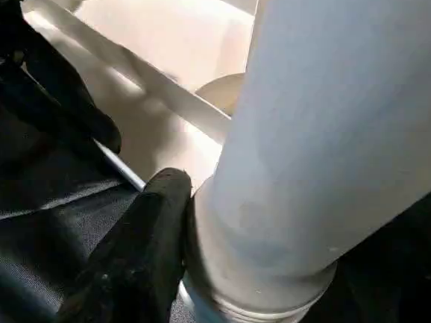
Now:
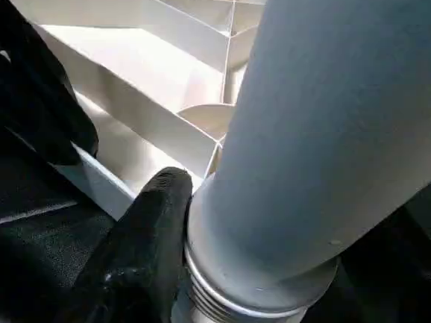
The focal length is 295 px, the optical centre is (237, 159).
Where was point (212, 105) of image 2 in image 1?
[236, 77]
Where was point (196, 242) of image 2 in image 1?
hidden
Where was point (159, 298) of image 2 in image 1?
on the gripper
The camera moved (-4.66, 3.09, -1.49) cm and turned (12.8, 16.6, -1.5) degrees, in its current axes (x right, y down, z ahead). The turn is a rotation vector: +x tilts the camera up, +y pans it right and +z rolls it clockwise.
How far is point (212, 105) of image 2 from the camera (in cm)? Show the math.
In image 1: (236, 77)
Lens distortion: small
Without the rotation = (236, 77) rotated by (-12.8, -16.6, 1.5) degrees = (151, 142)
Parallax in x = 151 - 212 = -61 px
Pixels from centre = 151 - 237 = -86 px
Depth = (focal length * move right - pixels from centre * move ahead) / parallax = (295 * (-4.66) - (-86) * (-1.49)) / (-61) = (-1374.7 - 128.14) / (-61) = -1502.84 / (-61) = 24.6 cm
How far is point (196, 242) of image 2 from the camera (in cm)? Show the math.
In image 1: hidden, so can't triangulate
Depth by eye ~ 8.1 cm
